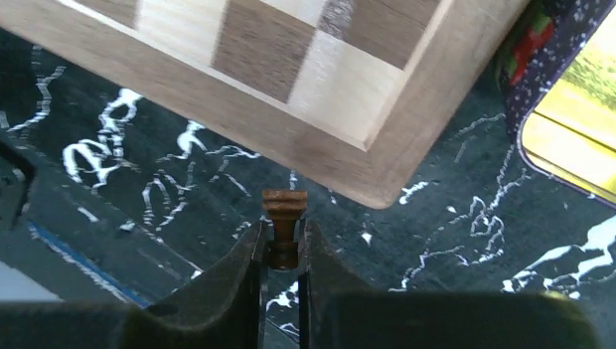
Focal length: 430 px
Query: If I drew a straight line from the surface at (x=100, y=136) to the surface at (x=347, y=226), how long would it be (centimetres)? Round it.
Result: ~13 centimetres.
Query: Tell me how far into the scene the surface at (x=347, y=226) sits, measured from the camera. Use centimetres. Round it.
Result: ~21 centimetres.
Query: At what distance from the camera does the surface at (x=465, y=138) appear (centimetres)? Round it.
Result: ~17 centimetres.
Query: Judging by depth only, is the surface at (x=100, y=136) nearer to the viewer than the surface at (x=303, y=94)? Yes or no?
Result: No.
